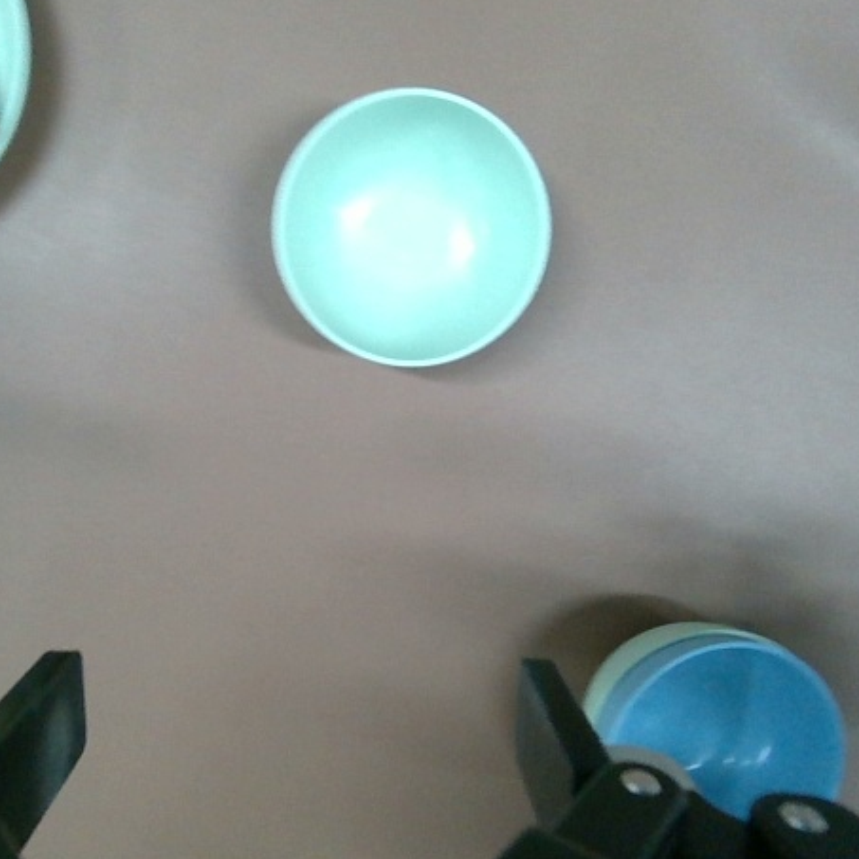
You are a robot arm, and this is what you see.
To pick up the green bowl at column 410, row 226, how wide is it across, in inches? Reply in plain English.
The width across the green bowl at column 410, row 226 works out to 5.4 inches.
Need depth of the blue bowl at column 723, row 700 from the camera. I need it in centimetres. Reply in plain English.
The blue bowl at column 723, row 700 is at a depth of 42.8 centimetres.
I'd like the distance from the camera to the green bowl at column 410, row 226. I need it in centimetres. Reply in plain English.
The distance from the camera to the green bowl at column 410, row 226 is 40.4 centimetres.
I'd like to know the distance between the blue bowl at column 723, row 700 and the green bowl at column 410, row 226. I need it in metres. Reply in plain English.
The distance separating the blue bowl at column 723, row 700 and the green bowl at column 410, row 226 is roughly 0.330 metres.
